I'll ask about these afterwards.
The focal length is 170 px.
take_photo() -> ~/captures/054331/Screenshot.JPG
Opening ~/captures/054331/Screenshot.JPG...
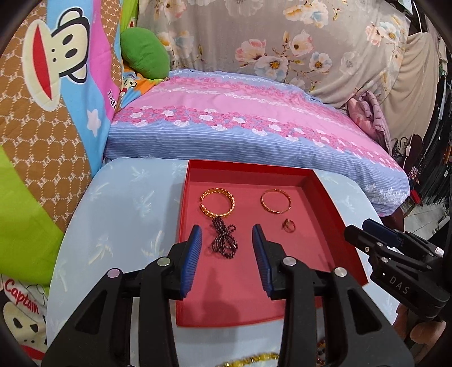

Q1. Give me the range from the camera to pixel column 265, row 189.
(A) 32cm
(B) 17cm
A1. A

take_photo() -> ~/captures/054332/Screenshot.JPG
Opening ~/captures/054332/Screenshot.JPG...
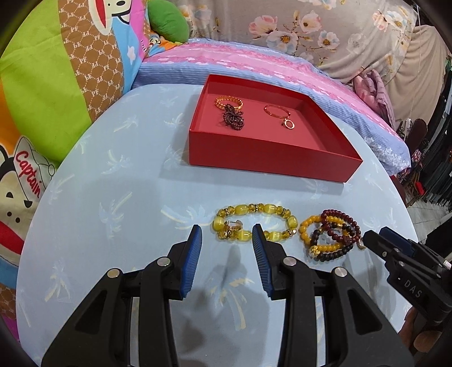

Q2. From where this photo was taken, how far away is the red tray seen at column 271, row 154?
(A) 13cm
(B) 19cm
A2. B

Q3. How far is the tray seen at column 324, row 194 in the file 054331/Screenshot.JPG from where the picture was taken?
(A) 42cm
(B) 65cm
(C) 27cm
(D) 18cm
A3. C

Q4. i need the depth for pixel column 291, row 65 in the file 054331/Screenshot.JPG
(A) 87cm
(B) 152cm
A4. A

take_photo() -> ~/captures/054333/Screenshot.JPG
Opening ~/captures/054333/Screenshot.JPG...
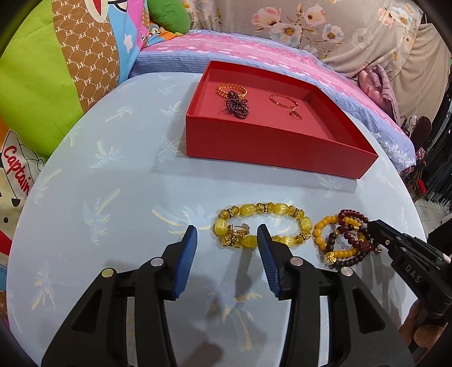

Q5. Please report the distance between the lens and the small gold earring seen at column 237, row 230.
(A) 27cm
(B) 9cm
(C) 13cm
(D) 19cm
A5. C

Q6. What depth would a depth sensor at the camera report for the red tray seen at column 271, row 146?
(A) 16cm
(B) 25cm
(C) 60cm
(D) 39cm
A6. A

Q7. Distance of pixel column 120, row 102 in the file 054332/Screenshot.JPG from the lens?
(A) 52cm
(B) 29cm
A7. B

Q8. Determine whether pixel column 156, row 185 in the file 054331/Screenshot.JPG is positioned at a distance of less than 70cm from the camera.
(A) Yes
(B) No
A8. A

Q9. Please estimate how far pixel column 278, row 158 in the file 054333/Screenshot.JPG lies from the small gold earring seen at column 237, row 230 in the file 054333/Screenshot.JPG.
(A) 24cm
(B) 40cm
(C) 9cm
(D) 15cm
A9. C

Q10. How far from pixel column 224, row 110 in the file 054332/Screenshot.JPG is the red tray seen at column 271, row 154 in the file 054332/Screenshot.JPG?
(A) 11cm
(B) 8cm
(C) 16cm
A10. C

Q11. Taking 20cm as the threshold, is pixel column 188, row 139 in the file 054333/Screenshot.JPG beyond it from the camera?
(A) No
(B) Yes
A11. A

